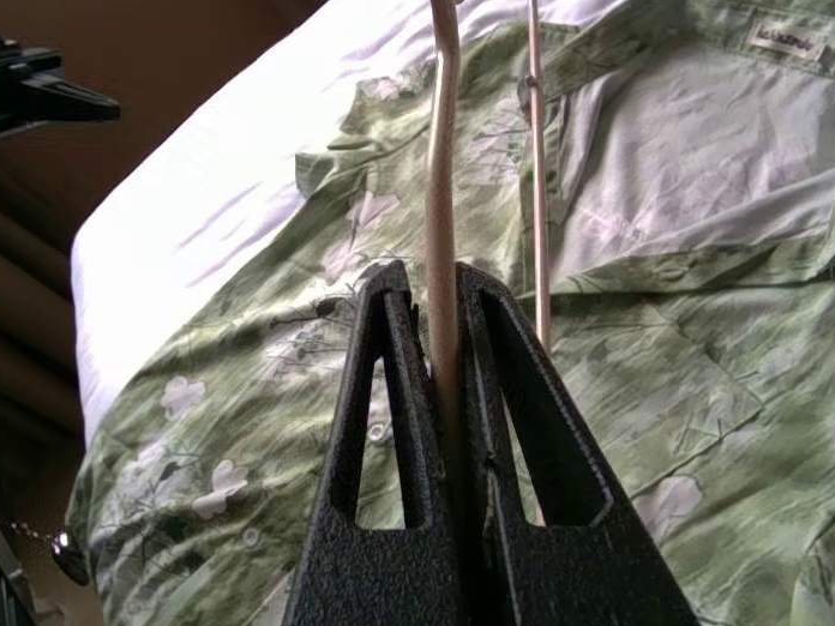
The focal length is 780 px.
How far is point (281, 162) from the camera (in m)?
0.746
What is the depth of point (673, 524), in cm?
36.2
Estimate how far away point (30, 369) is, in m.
1.622
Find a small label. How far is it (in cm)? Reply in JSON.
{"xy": [780, 37], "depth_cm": 46.7}
